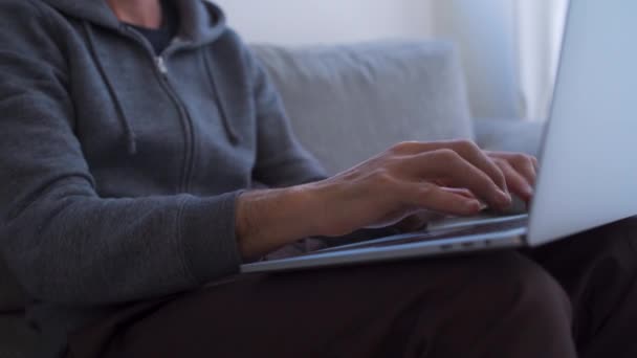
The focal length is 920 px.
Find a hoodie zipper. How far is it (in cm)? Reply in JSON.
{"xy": [180, 108], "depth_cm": 140.5}
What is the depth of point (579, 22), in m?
0.870
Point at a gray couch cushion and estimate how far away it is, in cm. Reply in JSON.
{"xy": [369, 96], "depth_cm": 189.0}
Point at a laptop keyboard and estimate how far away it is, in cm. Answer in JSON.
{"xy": [445, 231], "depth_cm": 106.6}
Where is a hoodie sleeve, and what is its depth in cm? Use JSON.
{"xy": [278, 137], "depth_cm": 161.5}
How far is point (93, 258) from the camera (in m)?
1.087
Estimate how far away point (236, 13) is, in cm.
201.8
